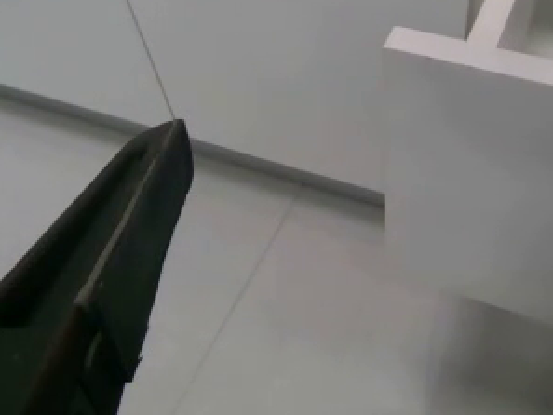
What is the true 3D distance from pixel (157, 4) to pixel (362, 181)?
roughly 11.8 inches

When you look at this photo, can you tell me which of the two, pixel (362, 181) or pixel (326, 209), is positioned farther away from the camera that took it?
pixel (326, 209)

Tell me the distance from the camera to pixel (235, 114).
roughly 29.7 inches

Is pixel (228, 103) out past 12 inches from the camera?
yes

How distant is pixel (235, 114) from pixel (211, 380)?
roughly 12.4 inches

I want to know how far pixel (49, 10) is from the camera.
roughly 30.0 inches

Could you estimate how far pixel (211, 380) is from the camera?
roughly 29.9 inches

